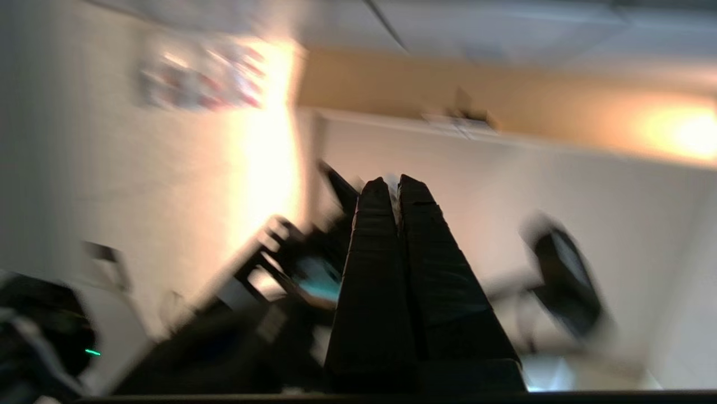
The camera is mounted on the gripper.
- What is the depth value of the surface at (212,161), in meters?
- 1.573 m.
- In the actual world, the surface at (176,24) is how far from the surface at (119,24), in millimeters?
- 157 mm.
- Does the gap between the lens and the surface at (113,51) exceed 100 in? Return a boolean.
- False
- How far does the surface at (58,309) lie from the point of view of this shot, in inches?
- 31.3 in.
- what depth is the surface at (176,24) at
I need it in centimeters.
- 113.4 cm.
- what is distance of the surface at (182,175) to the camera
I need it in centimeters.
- 141.1 cm.
